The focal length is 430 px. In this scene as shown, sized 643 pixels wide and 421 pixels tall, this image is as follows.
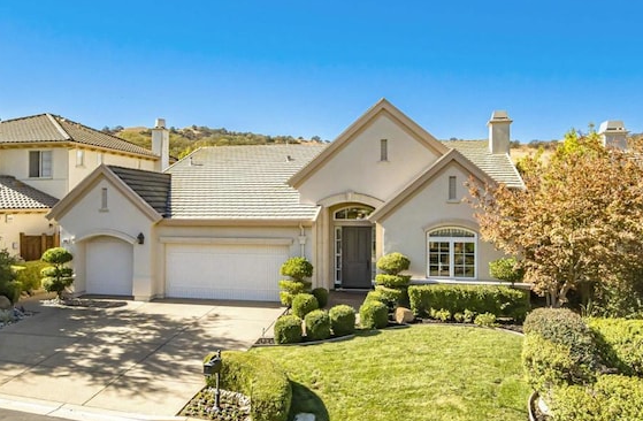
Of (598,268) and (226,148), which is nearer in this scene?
(598,268)

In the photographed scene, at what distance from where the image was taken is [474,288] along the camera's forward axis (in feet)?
46.3

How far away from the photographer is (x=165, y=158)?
97.7ft

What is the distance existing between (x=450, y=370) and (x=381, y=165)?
32.3ft

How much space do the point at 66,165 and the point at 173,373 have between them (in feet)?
67.3

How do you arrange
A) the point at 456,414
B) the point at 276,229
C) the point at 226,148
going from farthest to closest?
the point at 226,148 > the point at 276,229 > the point at 456,414

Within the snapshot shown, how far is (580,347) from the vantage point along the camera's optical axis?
7.80m

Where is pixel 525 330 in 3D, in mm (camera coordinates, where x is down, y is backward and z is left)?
(2729, -9722, -4625)

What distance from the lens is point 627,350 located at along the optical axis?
852 centimetres

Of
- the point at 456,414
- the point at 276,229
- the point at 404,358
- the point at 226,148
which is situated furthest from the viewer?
the point at 226,148

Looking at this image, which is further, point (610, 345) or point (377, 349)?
point (377, 349)

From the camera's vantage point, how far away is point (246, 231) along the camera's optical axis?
1768 centimetres

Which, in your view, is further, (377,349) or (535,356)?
(377,349)

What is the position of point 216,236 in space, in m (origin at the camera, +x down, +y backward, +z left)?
(1.06, -17.82, 4.27)

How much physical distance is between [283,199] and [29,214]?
1421cm

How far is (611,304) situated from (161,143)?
1057 inches

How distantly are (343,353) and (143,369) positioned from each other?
4.85 meters

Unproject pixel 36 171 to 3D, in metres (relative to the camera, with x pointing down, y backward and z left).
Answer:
(-2.31, -26.46, 17.11)

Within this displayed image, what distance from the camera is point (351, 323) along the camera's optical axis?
1252 centimetres

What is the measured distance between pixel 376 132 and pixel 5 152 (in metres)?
23.3

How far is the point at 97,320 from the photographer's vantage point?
48.2ft

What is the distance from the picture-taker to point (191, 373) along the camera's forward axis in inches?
401

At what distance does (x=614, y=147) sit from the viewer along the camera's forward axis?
13.1 m
